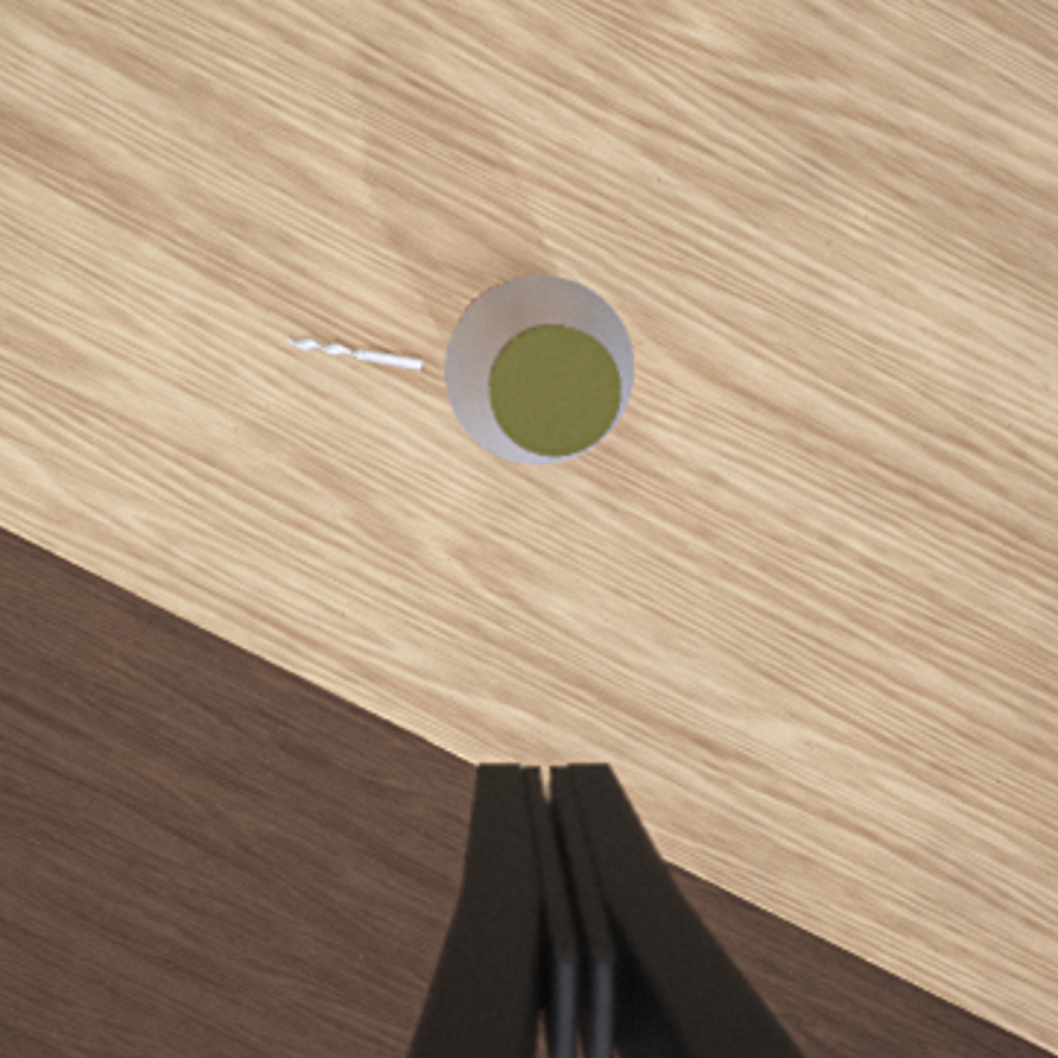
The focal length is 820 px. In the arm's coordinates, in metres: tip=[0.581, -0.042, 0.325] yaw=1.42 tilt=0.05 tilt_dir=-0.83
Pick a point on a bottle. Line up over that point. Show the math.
Bottle: at (542, 369)
Where the gripper would land: (491, 414)
Gap right in the image ~ 0.009 m
Gap up in the image ~ 0.035 m
Image right, in the arm's axes = (cos(yaw), sin(yaw)) = (cos(1.42), sin(1.42)) = (0.150, 0.989)
Image up, in the arm's axes = (-sin(yaw), cos(yaw)) = (-0.989, 0.150)
Move = gap right * image right + gap up * image up = 0.009 * (0.150, 0.989) + 0.035 * (-0.989, 0.150) = (-0.033, 0.014) m
Goal = tip + move = (0.581, -0.042) + (-0.033, 0.014) = (0.548, -0.028) m
Distance to move = sqrt((-0.033)**2 + 0.014**2) = 0.036 m
Already lined up (within 0.02 m)? 0.036 >= 0.02, so no
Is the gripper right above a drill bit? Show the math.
Drill bit: at (360, 355)
Where the gripper would land: (491, 414)
Gap right in the image ~ -0.054 m
Gap up in the image ~ 0.025 m
Image right, in the arm's axes = (cos(yaw), sin(yaw)) = (cos(1.42), sin(1.42)) = (0.150, 0.989)
Image up, in the arm's axes = (-sin(yaw), cos(yaw)) = (-0.989, 0.150)
Move = gap right * image right + gap up * image up = -0.054 * (0.150, 0.989) + 0.025 * (-0.989, 0.150) = (-0.033, -0.050) m
Goal = tip + move = (0.581, -0.042) + (-0.033, -0.050) = (0.548, -0.092) m
Distance to move = sqrt((-0.033)**2 + (-0.050)**2) = 0.060 m
Lined up (within 0.02 m)? 0.060 >= 0.02, so no
